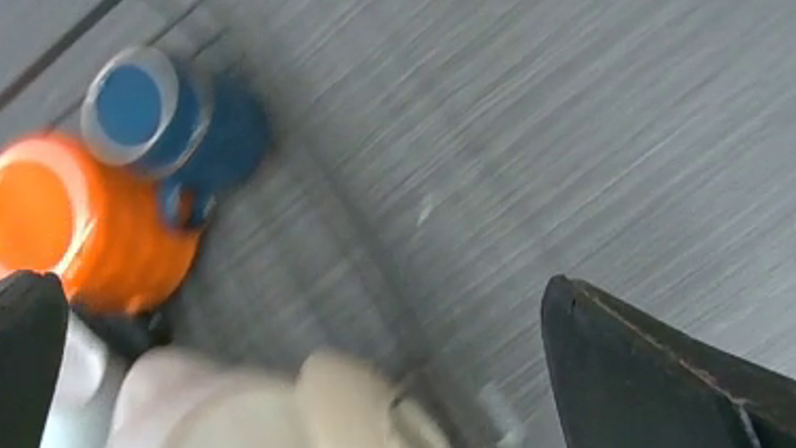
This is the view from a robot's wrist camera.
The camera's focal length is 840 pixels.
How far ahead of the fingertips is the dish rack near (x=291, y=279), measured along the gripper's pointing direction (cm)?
17.2cm.
